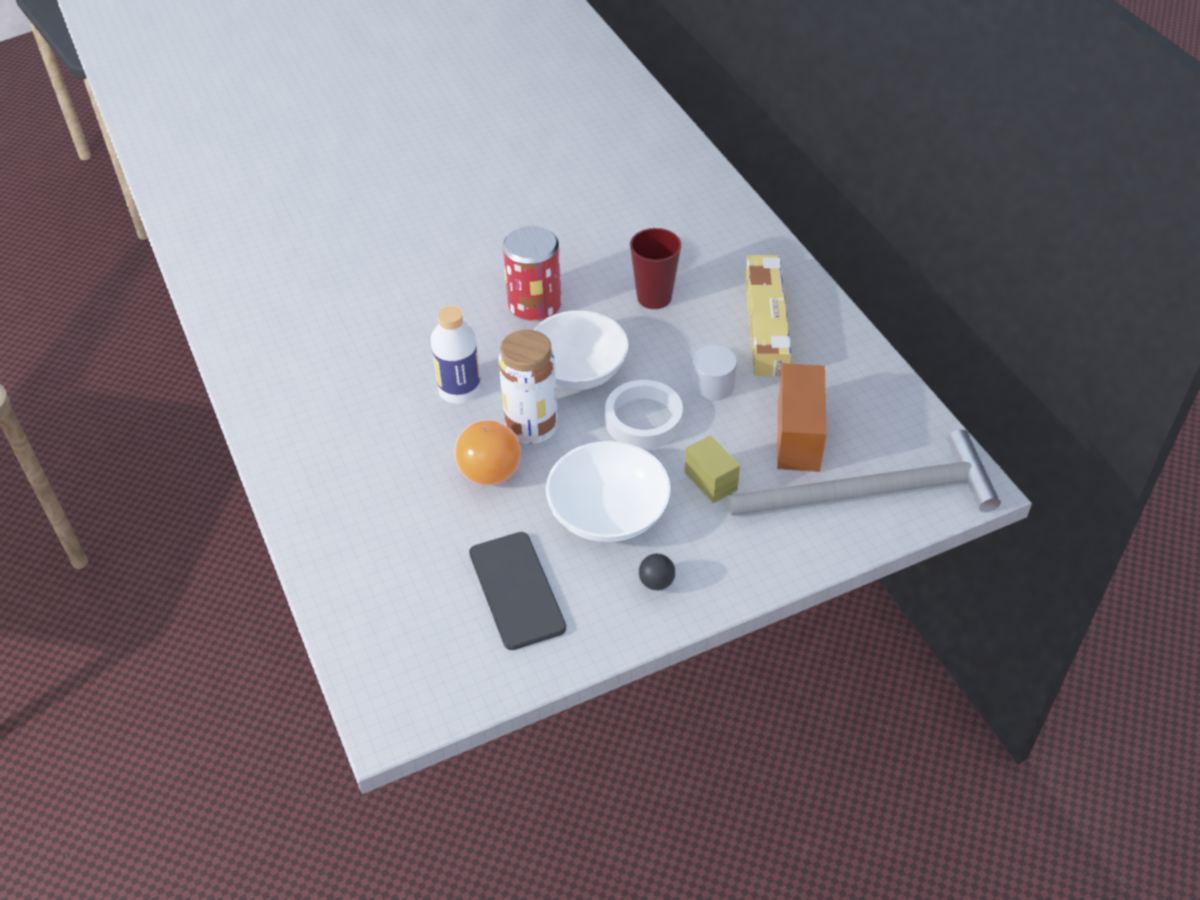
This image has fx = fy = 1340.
Question: Estimate the camera's range to the ball at (657, 571). Report lengths in metres. Leave out the unit.
Answer: 1.48

Question: Estimate the camera's range to the jar at (529, 385). Report lengths in metres. Leave out the unit.
Answer: 1.58

Question: Estimate the camera's range to the spot at (1094, 185). Report lengths in metres. Leave out the unit.
Answer: 1.57

Question: Estimate the camera's range to the phone at (517, 591). Report lengths in metres. Leave out the unit.
Answer: 1.51

Question: Estimate the camera's range to the spot at (669, 299). Report lengths in metres. Leave out the unit.
Answer: 1.82

Question: Estimate the camera's range to the spot at (753, 359). Report lengths in metres. Leave out the unit.
Answer: 1.74

Question: Now find how far the ball at (657, 571) is from the jar at (529, 385). Report lengths in metres. Leave out the unit.
Answer: 0.27

